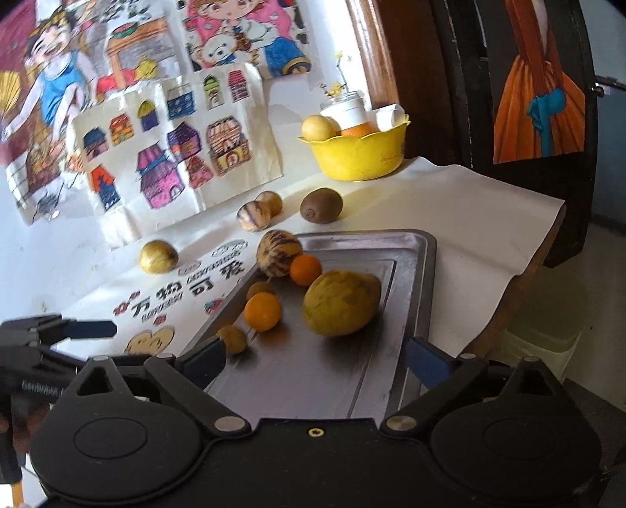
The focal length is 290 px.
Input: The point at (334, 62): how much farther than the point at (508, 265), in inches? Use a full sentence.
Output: The camera's distance to the point at (334, 62) is greater than its distance to the point at (508, 265) by 11.0in.
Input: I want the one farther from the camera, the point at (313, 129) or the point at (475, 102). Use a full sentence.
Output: Comparing how far the point at (313, 129) and the point at (475, 102) are from the camera, the farther is the point at (475, 102).
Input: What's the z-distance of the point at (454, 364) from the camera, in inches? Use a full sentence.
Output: Along the camera's viewing axis, the point at (454, 364) is 3.4in out.
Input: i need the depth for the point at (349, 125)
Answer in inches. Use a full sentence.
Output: The point at (349, 125) lies at roughly 18.2in from the camera.
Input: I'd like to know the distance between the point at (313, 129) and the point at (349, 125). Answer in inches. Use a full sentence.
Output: Between the point at (313, 129) and the point at (349, 125), the distance is 2.5in.
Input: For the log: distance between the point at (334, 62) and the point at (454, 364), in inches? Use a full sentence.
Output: A string stretched from the point at (334, 62) to the point at (454, 364) would measure 26.1in.
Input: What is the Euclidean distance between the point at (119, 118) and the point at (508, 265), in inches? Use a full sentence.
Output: The 3D distance between the point at (119, 118) and the point at (508, 265) comes to 22.8in.
